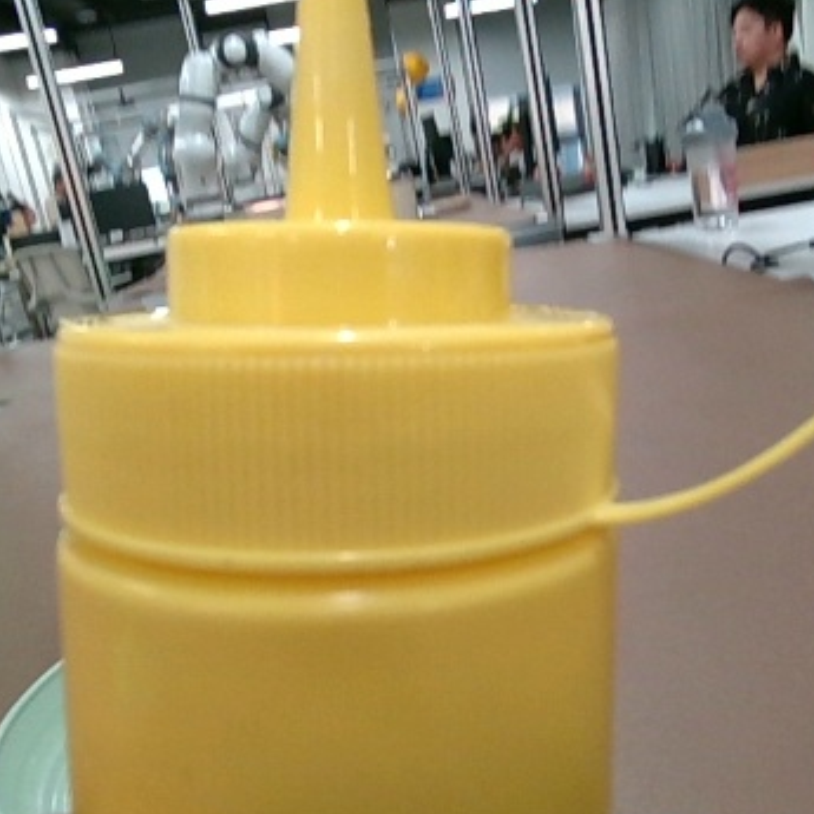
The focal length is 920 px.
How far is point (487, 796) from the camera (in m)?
0.088
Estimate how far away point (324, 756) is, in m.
0.083
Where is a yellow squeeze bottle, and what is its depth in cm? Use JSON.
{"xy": [336, 468], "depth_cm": 8.1}
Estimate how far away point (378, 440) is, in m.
0.081
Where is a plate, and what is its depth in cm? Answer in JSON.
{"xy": [27, 791], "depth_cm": 29.2}
